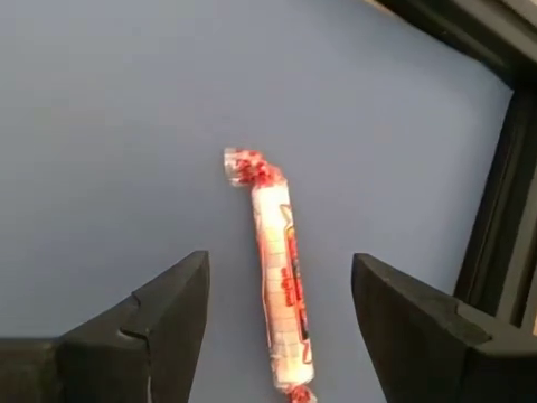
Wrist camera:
Give the fingertip-relative position of the pink-white stick candy seen at x=283, y=269, gripper frame. Measure in inches.
0.0 left, 0.2 down and 0.2 forward
